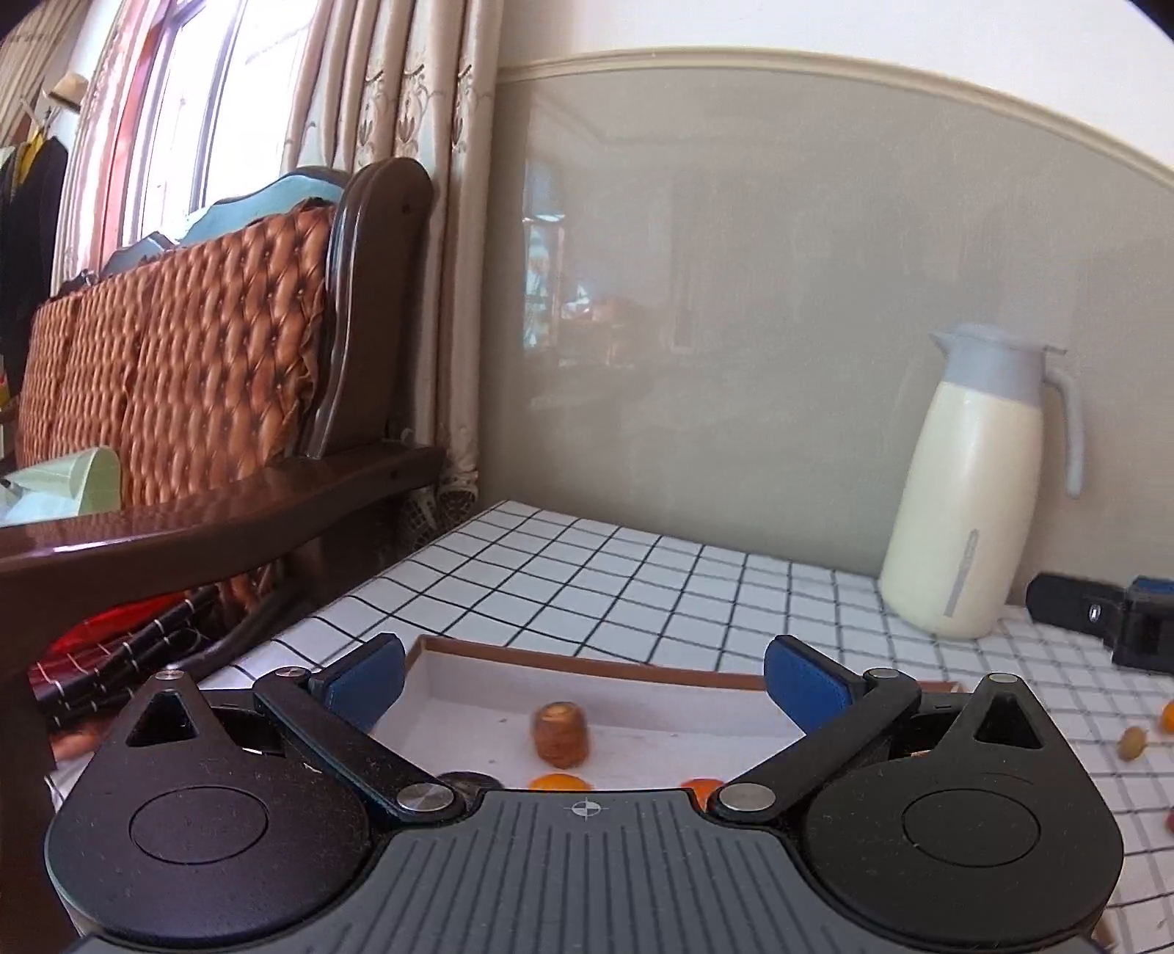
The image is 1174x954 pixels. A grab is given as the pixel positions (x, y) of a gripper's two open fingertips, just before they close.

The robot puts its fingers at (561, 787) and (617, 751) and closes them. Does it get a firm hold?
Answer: No

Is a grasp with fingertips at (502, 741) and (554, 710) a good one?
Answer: No

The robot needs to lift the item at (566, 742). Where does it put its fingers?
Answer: [[512, 743], [607, 751]]

